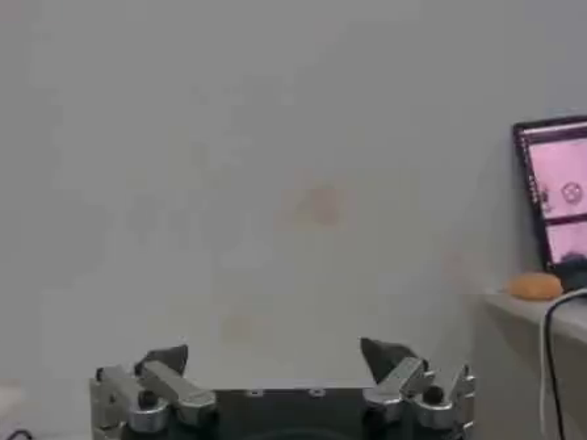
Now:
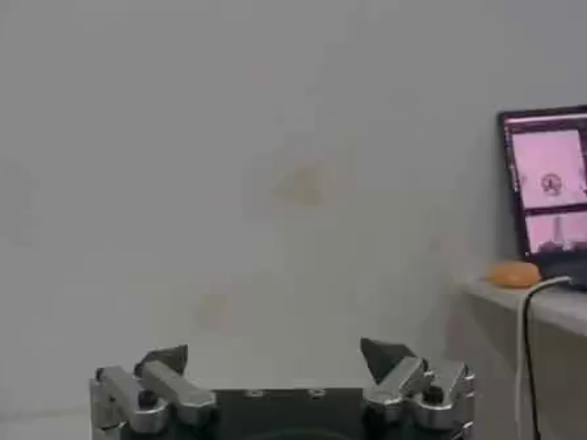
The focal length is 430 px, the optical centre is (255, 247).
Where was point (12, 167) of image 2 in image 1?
[46, 201]
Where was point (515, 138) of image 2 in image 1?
[532, 149]
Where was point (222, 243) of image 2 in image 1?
[245, 264]
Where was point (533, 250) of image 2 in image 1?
[556, 260]
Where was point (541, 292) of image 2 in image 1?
[563, 305]
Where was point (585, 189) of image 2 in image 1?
out of view
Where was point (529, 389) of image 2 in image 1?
[554, 403]
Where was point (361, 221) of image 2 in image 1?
[380, 237]
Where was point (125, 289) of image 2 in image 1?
[155, 312]
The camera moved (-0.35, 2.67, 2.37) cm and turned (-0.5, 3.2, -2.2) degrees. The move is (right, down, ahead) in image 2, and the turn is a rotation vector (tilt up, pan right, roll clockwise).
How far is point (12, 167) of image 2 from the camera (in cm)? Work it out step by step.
In image 1: (46, 201)
Lens distortion: small
With the camera's turn undone = (46, 201) rotated by (0.5, -3.2, 2.2) degrees = (17, 187)
Shift in y = 187 − 167 = 20 px
Pixels from centre = 187 − 247 = -60 px
Depth = (focal length × move down − pixels from centre × move ahead) ÷ shift = (430 × 2.67 − (-60) × 2.37) ÷ 20 = (1148.1 − (-142.2)) ÷ 20 = 1290.3 ÷ 20 = 64.5 cm
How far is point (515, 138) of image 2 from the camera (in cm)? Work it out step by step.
In image 1: (532, 149)
Lens distortion: small
With the camera's turn undone = (532, 149) rotated by (0.5, -3.2, 2.2) degrees = (503, 158)
Shift in y = 158 − 138 = 20 px
Pixels from centre = 158 − 247 = -89 px
Depth = (focal length × move down − pixels from centre × move ahead) ÷ shift = (430 × 2.67 − (-89) × 2.37) ÷ 20 = (1148.1 − (-210.93)) ÷ 20 = 1359.03 ÷ 20 = 68.0 cm
